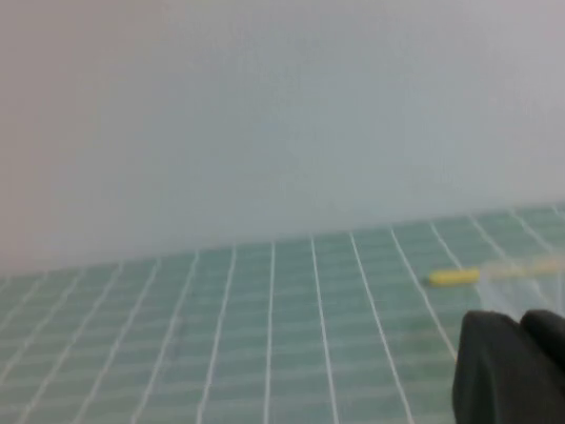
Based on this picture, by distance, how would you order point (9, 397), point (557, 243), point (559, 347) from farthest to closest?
point (557, 243), point (9, 397), point (559, 347)

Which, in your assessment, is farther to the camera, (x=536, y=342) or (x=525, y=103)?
(x=525, y=103)

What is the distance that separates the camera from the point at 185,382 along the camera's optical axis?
540 mm

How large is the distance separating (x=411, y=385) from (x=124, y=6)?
0.504 meters

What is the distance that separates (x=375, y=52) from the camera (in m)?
0.739

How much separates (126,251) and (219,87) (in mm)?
254

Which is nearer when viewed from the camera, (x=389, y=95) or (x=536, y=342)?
(x=536, y=342)

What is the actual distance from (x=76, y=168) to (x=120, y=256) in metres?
0.130

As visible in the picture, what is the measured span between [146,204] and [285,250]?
0.611ft

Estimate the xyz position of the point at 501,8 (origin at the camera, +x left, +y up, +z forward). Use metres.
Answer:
(-0.243, 0.226, 0.727)

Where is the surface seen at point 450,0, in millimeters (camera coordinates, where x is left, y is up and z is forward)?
(-185, 234, 719)

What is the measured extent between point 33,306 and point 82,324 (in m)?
0.113

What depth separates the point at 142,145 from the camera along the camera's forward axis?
77.8 centimetres

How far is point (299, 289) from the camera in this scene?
0.687 metres

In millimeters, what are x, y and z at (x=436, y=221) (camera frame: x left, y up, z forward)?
(-195, -12, 818)

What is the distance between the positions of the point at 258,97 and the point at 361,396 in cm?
39.9

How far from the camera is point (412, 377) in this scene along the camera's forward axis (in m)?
0.490

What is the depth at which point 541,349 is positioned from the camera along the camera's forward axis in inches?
3.88

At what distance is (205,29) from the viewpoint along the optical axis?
28.45 inches

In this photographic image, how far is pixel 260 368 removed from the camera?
0.541 metres

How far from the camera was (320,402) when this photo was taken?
1.568 feet

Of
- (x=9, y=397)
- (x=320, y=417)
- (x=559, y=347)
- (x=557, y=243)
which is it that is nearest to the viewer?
(x=559, y=347)

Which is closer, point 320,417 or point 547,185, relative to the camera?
point 320,417
